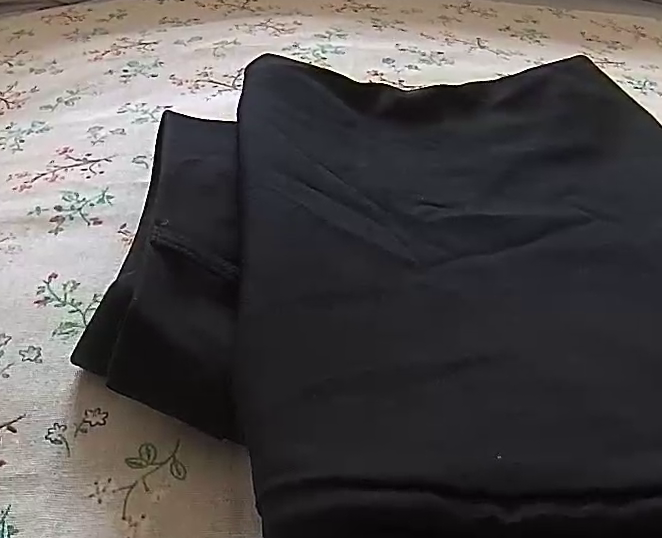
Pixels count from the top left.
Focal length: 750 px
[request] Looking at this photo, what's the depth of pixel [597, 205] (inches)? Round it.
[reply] 13 inches.
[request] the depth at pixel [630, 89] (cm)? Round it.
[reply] 52 centimetres.
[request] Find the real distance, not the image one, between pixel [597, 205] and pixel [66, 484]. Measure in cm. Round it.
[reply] 25 centimetres.
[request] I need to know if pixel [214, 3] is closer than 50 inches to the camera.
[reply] Yes.
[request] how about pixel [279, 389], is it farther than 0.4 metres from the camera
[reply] No.
